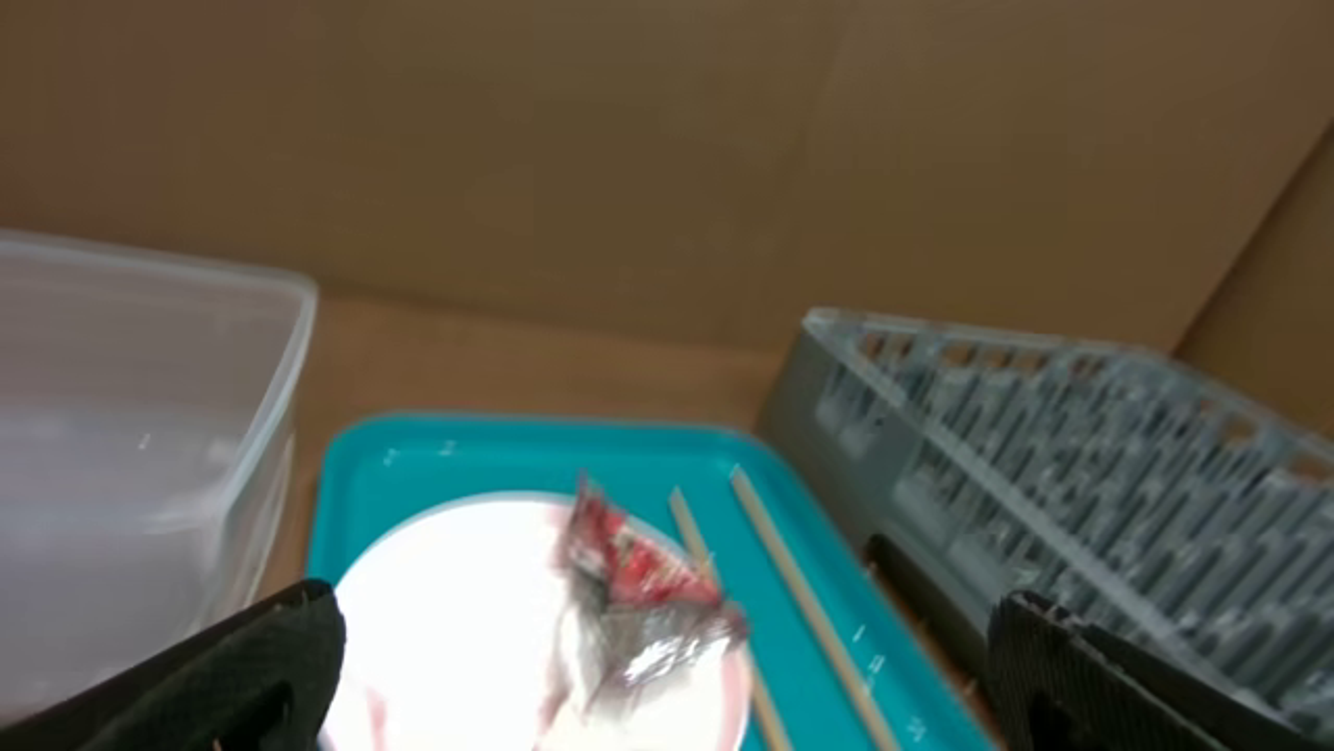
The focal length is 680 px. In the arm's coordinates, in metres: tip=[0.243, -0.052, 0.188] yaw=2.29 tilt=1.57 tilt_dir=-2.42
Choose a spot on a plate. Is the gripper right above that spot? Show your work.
Plate: pixel (451, 591)
Where the gripper would land: below the image
Error right in the image ≈ -0.054 m
Error up in the image ≈ 0.178 m
Image right, in the arm's axes = (cos(yaw), sin(yaw)) = (cos(2.29), sin(2.29)) = (-0.659, 0.752)
Image up, in the arm's axes = (-sin(yaw), cos(yaw)) = (-0.752, -0.659)
Move = error right · image right + error up · image up = -0.054 · (-0.659, 0.752) + 0.178 · (-0.752, -0.659) = (-0.098, -0.158) m
Goal = tip + move = (0.243, -0.052) + (-0.098, -0.158) = (0.145, -0.210) m
Distance to move = √((-0.098)² + (-0.158)²) = 0.186 m
Lined up (within 0.02 m)? 0.186 ≥ 0.02, so no
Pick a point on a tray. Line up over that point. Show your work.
Tray: pixel (409, 462)
Where the gripper would land: below the image
Error right in the image ≈ -0.107 m
Error up in the image ≈ 0.274 m
Image right, in the arm's axes = (cos(yaw), sin(yaw)) = (cos(2.29), sin(2.29)) = (-0.659, 0.752)
Image up, in the arm's axes = (-sin(yaw), cos(yaw)) = (-0.752, -0.659)
Move = error right · image right + error up · image up = -0.107 · (-0.659, 0.752) + 0.274 · (-0.752, -0.659) = (-0.136, -0.261) m
Goal = tip + move = (0.243, -0.052) + (-0.136, -0.261) = (0.107, -0.313) m
Distance to move = √((-0.136)² + (-0.261)²) = 0.294 m
Lined up before moving (within 0.02 m)? 0.294 ≥ 0.02, so no
